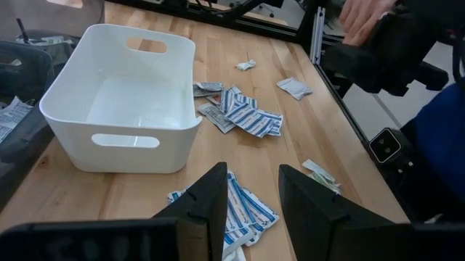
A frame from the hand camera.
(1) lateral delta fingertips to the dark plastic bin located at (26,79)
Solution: 0.246 meters left
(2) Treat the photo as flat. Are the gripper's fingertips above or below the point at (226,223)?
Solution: Above
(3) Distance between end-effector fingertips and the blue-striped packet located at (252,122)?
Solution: 0.254 meters
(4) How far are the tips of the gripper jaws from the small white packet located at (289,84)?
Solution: 0.411 meters
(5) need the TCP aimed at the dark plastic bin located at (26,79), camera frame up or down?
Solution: Up
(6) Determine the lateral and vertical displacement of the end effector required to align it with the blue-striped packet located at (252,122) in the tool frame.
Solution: 0.016 meters right, 0.052 meters down
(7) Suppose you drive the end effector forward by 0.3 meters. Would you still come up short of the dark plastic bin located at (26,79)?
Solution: No
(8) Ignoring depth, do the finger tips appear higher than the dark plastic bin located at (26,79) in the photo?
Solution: No
